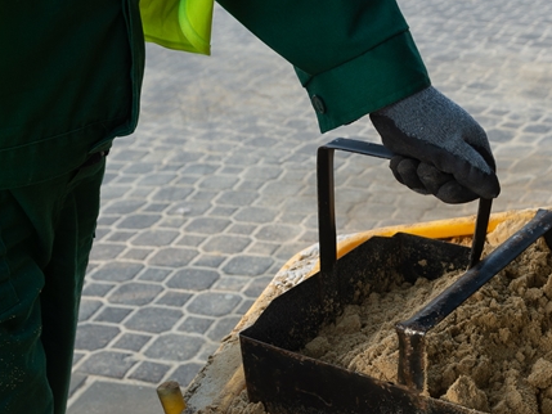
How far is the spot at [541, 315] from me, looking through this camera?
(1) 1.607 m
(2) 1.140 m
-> 2
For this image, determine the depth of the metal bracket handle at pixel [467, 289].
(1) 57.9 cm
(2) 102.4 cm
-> 2
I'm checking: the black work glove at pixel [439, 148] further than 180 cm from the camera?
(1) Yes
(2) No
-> 2
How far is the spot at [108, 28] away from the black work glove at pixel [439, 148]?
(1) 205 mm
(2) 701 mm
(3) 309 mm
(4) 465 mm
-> 3
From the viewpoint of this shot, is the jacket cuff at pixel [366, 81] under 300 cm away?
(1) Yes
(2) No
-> 1
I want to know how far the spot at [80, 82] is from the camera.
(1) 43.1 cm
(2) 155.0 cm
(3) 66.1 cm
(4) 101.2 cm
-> 4
